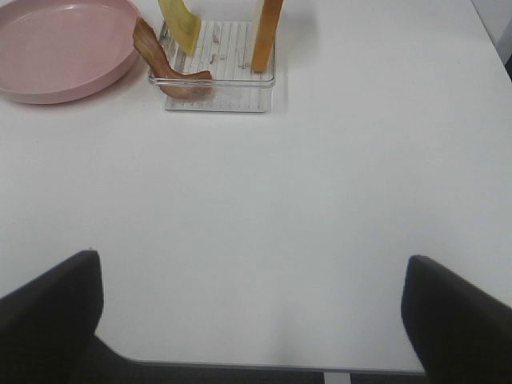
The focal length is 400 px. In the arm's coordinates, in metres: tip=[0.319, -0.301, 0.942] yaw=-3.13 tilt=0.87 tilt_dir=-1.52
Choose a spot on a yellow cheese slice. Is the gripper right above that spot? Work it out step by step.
Yellow cheese slice: pixel (184, 24)
Going straight down, the gripper lands at: (265, 353)
Offset right in the image ≈ -0.093 m
Offset up in the image ≈ 0.377 m
Image right, in the arm's axes = (cos(yaw), sin(yaw)) = (cos(-3.13), sin(-3.13)) = (-1.000, -0.012)
Image up, in the arm's axes = (-sin(yaw), cos(yaw)) = (0.012, -1.000)
Move = offset right × image right + offset up × image up = -0.093 × (-1.000, -0.012) + 0.377 × (0.012, -1.000) = (0.098, -0.376) m
Target = tip + move = (0.319, -0.301) + (0.098, -0.376) = (0.417, -0.677) m
Distance to move = √(0.098² + (-0.376)²) = 0.389 m
Lined up (within 0.02 m)? 0.389 ≥ 0.02, so no
